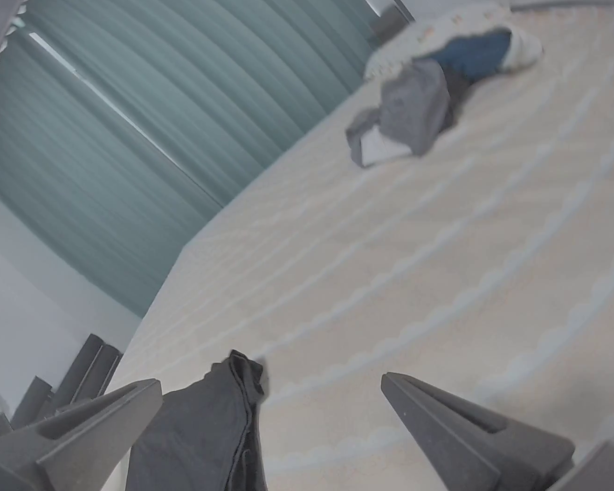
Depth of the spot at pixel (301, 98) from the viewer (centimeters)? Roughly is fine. 145 cm
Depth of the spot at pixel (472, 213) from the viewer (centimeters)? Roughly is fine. 25 cm
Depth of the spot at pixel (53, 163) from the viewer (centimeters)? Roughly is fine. 126 cm
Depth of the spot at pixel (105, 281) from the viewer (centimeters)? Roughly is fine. 186 cm
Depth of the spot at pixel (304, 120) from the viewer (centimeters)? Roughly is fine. 152 cm
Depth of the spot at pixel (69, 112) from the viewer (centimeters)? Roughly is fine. 113 cm
